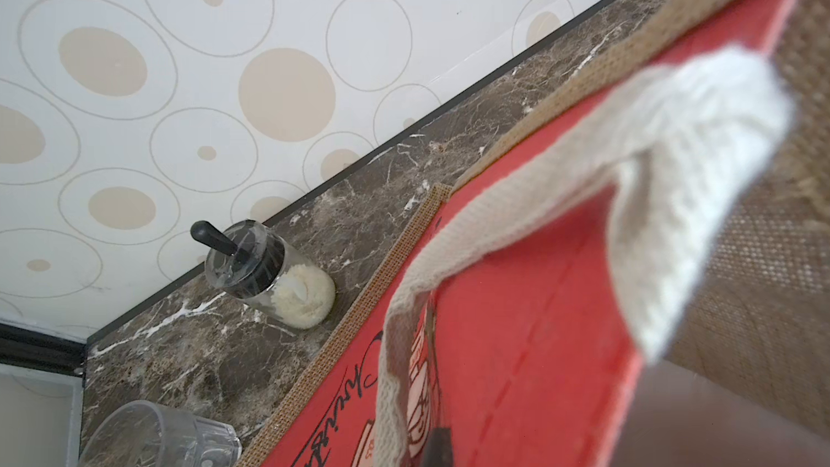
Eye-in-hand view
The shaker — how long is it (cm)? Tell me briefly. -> The true length of the shaker, not its pixel size, is 14.6 cm.
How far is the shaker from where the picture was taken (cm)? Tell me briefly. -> The z-distance from the camera to the shaker is 30.8 cm.
